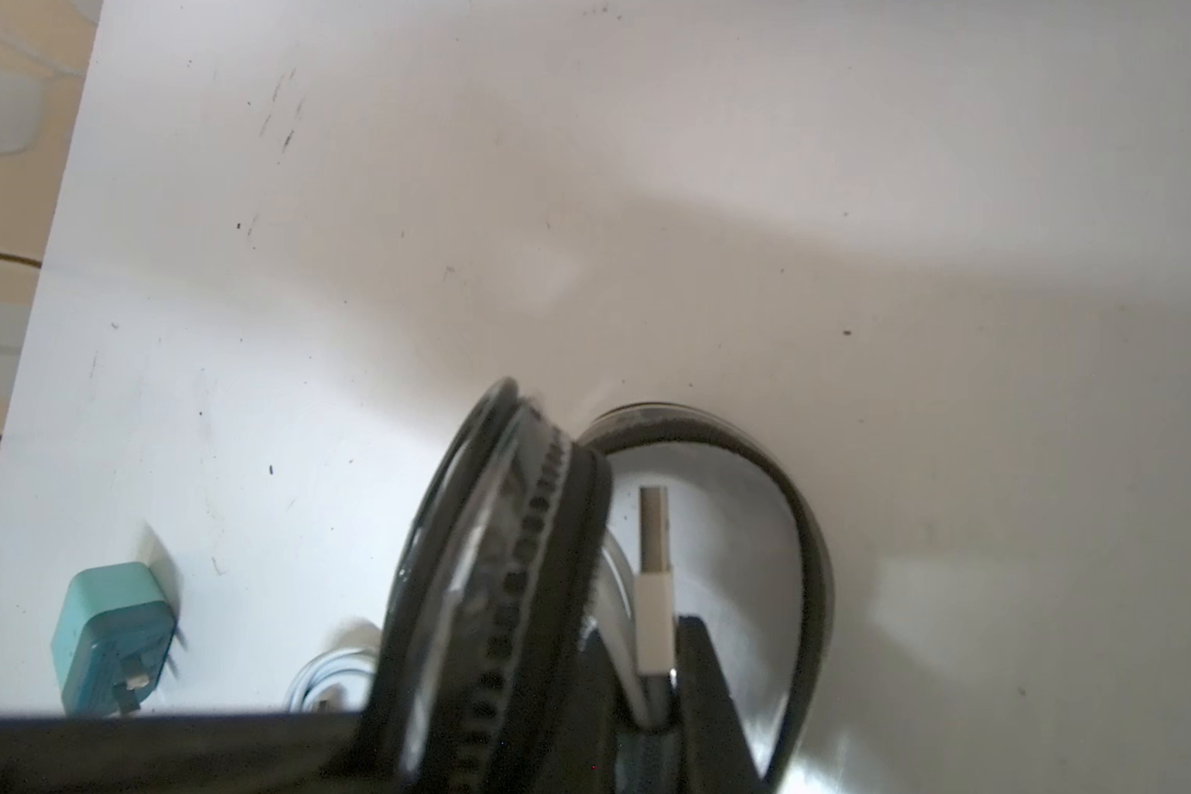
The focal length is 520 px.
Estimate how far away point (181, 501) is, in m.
0.239
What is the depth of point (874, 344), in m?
0.104
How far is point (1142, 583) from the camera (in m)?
0.082
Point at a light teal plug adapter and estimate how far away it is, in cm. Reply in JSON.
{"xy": [113, 634], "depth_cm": 21.5}
